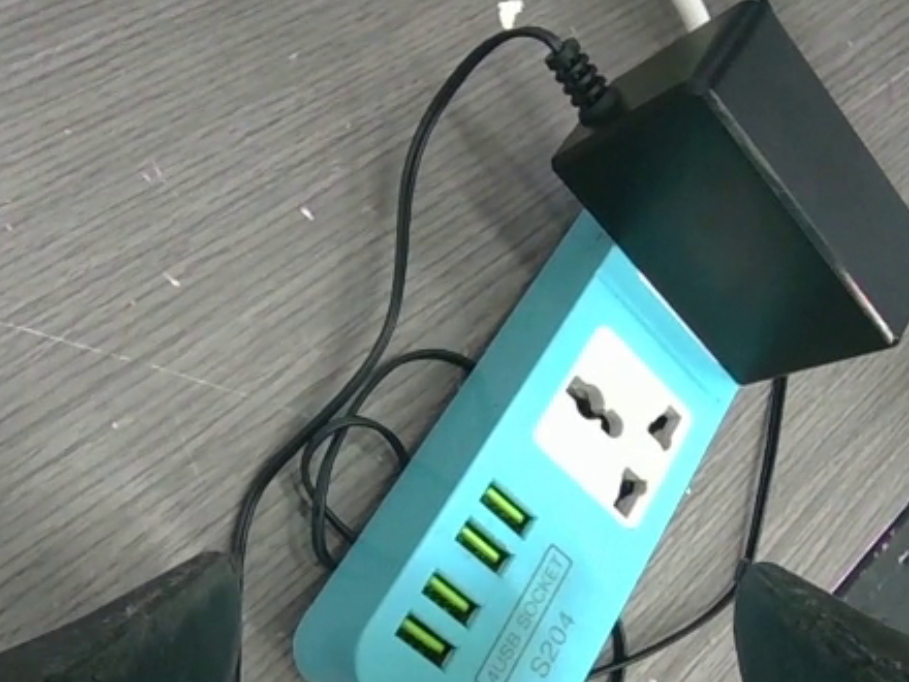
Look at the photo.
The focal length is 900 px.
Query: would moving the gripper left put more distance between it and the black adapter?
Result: yep
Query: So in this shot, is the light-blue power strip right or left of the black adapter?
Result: left
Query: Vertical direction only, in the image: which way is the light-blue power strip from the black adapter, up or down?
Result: down
